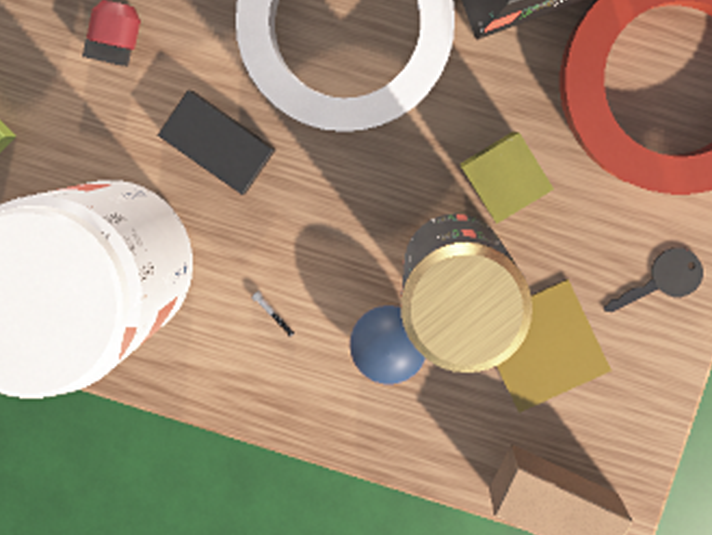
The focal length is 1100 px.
measured depth of the box at column 559, row 505 (centimetres) = 55.0
the spot at pixel column 702, row 245 depth value (centimetres) = 56.7
the box at column 559, row 505–the can at column 464, row 295 distance (centimetres) = 16.2
camera range to the spot at pixel column 511, row 113 (centimetres) = 56.2
the can at column 464, row 295 z-depth (centimetres) = 44.1
